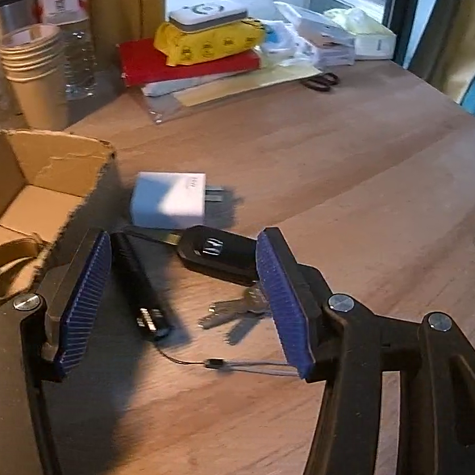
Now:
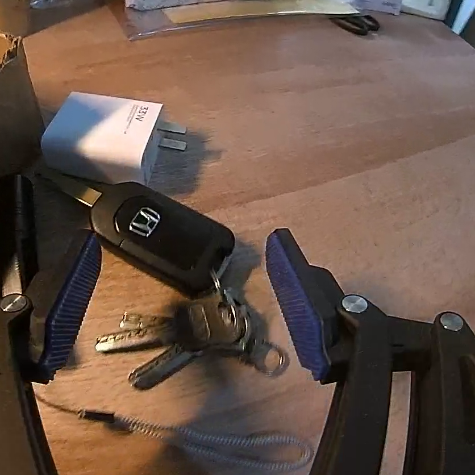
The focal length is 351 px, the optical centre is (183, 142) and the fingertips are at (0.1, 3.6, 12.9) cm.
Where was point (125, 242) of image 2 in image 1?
[205, 260]
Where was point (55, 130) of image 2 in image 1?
[140, 200]
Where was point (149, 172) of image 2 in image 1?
[204, 218]
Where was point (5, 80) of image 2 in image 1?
[109, 172]
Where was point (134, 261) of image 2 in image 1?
[211, 271]
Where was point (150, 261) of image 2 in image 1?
[223, 268]
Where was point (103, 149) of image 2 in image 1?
[176, 208]
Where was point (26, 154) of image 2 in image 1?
[113, 218]
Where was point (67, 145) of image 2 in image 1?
[150, 209]
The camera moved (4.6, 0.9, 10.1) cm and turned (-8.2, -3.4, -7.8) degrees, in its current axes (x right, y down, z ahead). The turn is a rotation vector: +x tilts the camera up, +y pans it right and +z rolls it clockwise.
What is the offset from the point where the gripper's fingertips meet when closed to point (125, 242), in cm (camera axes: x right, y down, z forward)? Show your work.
In image 1: (205, 260)
Lens distortion: small
Corrected for the turn = (205, 260) rotated by (8.2, 3.4, 7.8) degrees = (212, 210)
Parallax in x = 212 - 125 = 87 px
Pixels from centre = 212 - 183 = 29 px
Depth = (focal length * move right - pixels from centre * move ahead) / parallax = (351 * 4.6 - 29 * 10.1) / 87 = (1614.6 - 292.9) / 87 = 1321.7 / 87 = 15.2 cm
Right of the camera ≈ -2.6 cm
Down from the camera ≈ 4.5 cm
From the fingertips = (right, down, depth) - fingertips = (-2.6, 4.5, 15.2) - (0.1, 3.6, 12.9) = (-2.7, 0.9, 2.3) cm
Is that point where the fingertips would close? no
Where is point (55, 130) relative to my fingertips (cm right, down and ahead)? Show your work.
In image 1: (140, 200)
Lens distortion: small
Corrected for the turn = (140, 200) rotated by (8.2, 3.4, 7.8) degrees = (157, 144)
Parallax in x = 157 - 55 = 102 px
Pixels from centre = 157 - 183 = -26 px
Depth = (focal length * move right - pixels from centre * move ahead) / parallax = (351 * 4.6 - (-26) * 10.1) / 102 = (1614.6 - (-262.6)) / 102 = 1877.2 / 102 = 18.4 cm
Right of the camera ≈ -7.0 cm
Down from the camera ≈ -0.7 cm
From the fingertips = (right, down, depth) - fingertips = (-7.0, -0.7, 18.4) - (0.1, 3.6, 12.9) = (-7.1, -4.3, 5.5) cm
Is that point where the fingertips would close? no
